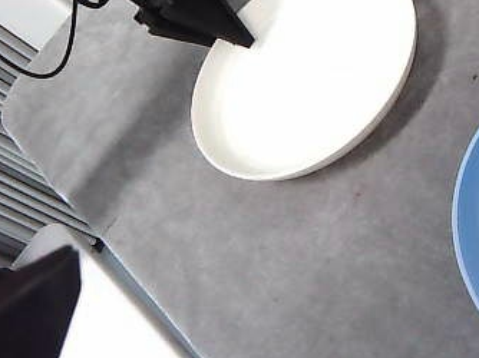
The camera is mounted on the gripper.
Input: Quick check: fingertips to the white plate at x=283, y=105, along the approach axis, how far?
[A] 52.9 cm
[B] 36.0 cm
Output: B
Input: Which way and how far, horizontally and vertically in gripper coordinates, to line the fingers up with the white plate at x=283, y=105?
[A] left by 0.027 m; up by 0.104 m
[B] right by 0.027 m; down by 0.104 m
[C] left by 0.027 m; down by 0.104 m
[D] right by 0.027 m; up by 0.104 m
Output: C
